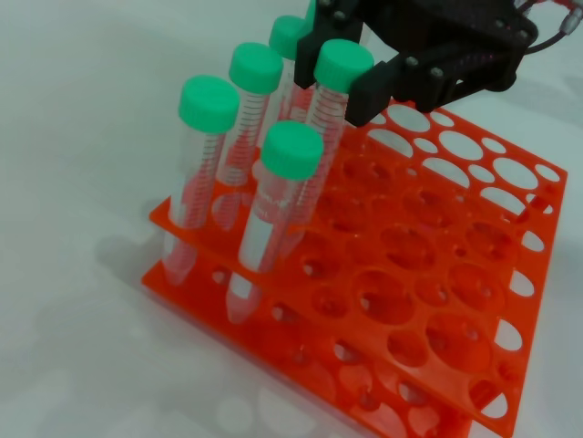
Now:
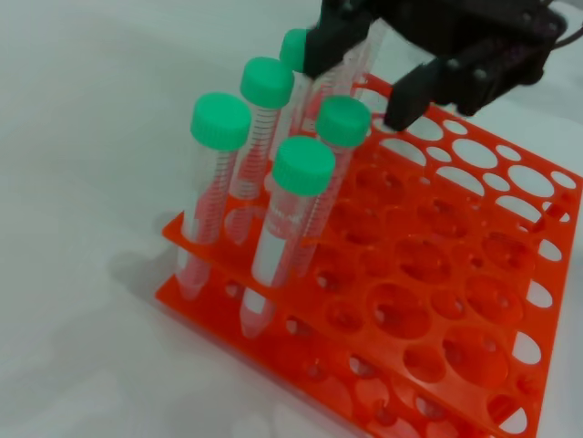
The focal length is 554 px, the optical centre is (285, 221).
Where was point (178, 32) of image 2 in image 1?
[167, 19]
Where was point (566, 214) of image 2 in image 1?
[549, 206]
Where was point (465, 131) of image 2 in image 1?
[451, 124]
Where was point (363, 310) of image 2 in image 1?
[349, 296]
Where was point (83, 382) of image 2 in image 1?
[67, 366]
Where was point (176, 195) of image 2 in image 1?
[163, 182]
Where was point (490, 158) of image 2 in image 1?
[476, 150]
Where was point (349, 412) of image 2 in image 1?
[333, 398]
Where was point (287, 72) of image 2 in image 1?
[276, 58]
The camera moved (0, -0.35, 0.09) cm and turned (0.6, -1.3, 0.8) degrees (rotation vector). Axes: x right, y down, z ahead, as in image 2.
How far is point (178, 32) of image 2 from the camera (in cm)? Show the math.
Same point in image 1: (167, 19)
Lens distortion: small
Corrected for the turn = (167, 19) rotated by (-0.6, 1.3, -0.8) degrees = (178, 28)
Parallax in y = 28 - 32 = -4 px, too small to triangulate
Depth by eye: about 45.4 cm
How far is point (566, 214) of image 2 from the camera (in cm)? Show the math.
Same point in image 1: (549, 206)
Lens distortion: small
Corrected for the turn = (549, 206) rotated by (-0.6, 1.3, -0.8) degrees = (564, 208)
Parallax in y = 208 - 214 = -6 px, too small to triangulate
Depth by eye: about 32.0 cm
